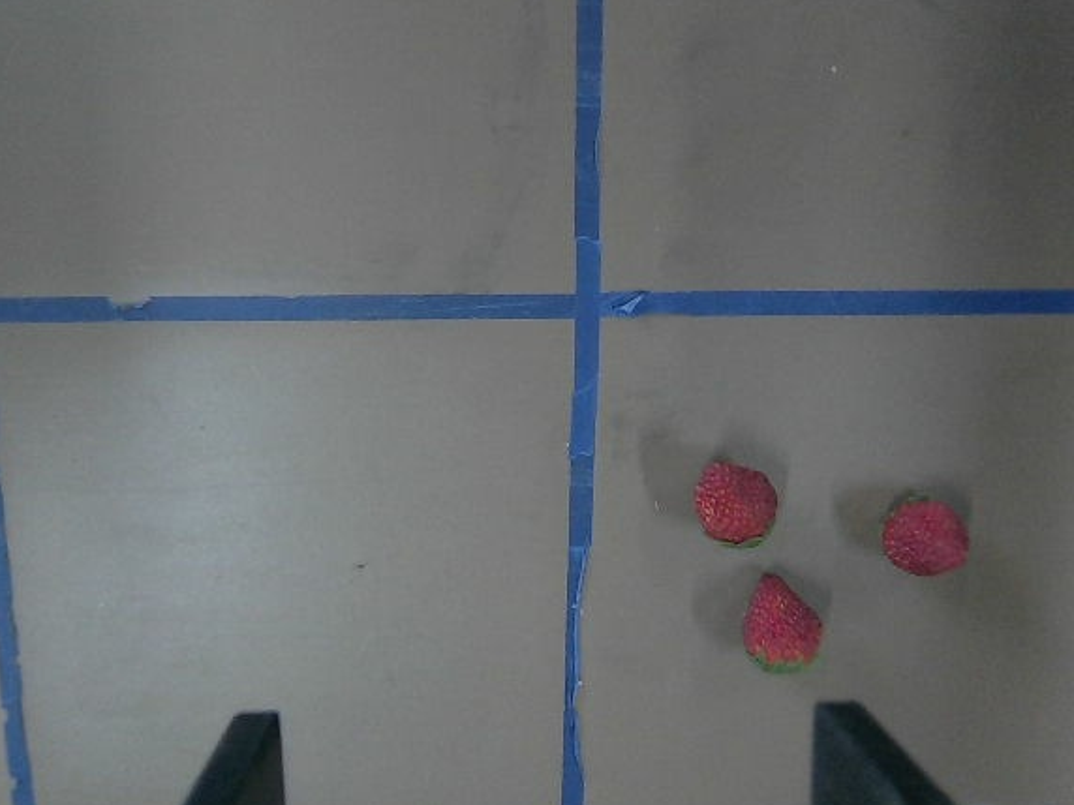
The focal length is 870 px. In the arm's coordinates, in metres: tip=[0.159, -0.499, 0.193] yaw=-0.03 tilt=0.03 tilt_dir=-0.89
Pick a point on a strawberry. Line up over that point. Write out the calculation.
Strawberry: pixel (783, 627)
Where the gripper would land: (499, 489)
Offset right in the picture ≈ 0.113 m
Offset up in the picture ≈ -0.056 m
Picture right, in the arm's axes = (cos(yaw), sin(yaw)) = (cos(-0.03), sin(-0.03)) = (1.000, -0.030)
Picture up, in the arm's axes = (-sin(yaw), cos(yaw)) = (0.030, 1.000)
Move = offset right × picture right + offset up × picture up = 0.113 × (1.000, -0.030) + (-0.056) × (0.030, 1.000) = (0.111, -0.059) m
Goal = tip + move = (0.159, -0.499) + (0.111, -0.059) = (0.270, -0.558) m
Distance to move = √(0.111² + (-0.059)²) = 0.126 m
Lined up to begin with (within 0.02 m)? 0.126 ≥ 0.02, so no
